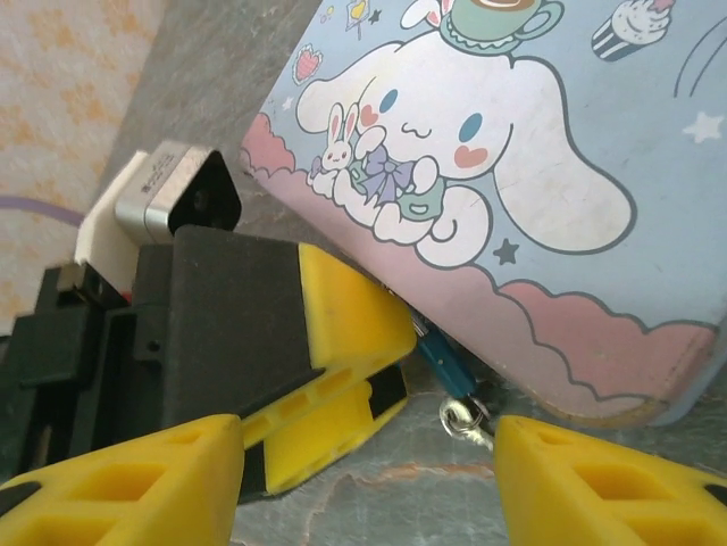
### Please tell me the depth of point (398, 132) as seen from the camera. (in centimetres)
13.0

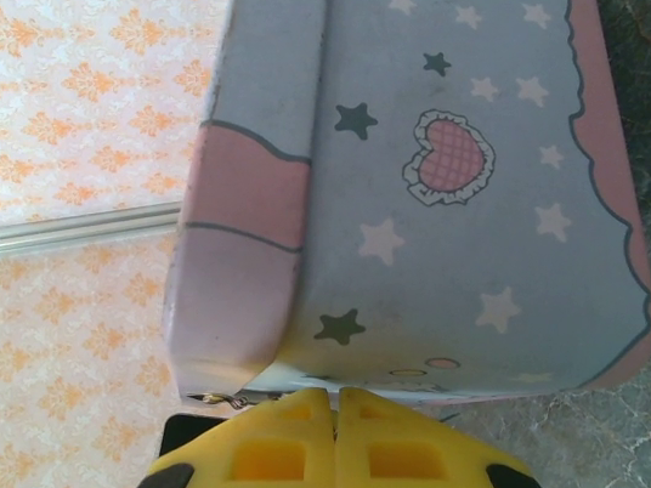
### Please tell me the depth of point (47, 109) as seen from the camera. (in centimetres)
57.9

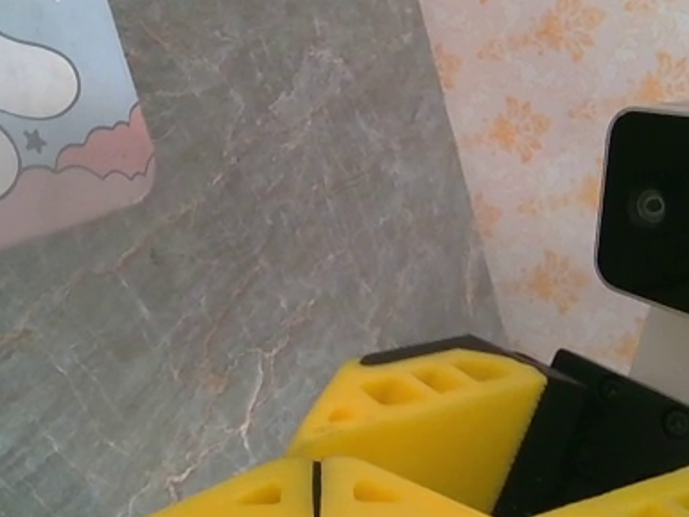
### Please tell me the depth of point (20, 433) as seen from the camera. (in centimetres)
23.0

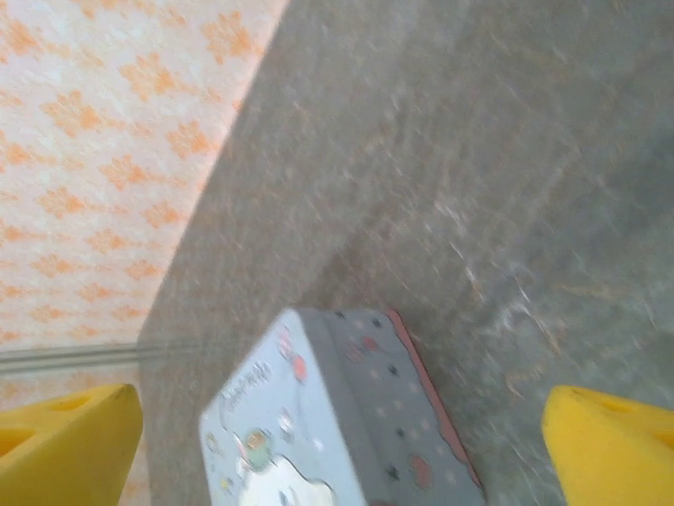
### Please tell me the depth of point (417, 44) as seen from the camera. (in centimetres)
26.3

